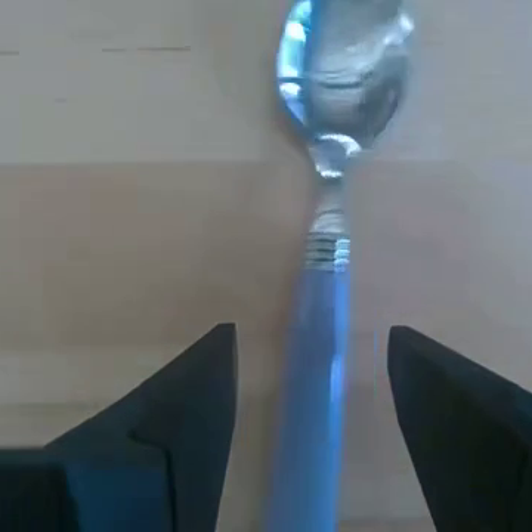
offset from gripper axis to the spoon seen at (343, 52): right 0.7 cm and up 6.4 cm
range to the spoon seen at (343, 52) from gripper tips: 7.6 cm
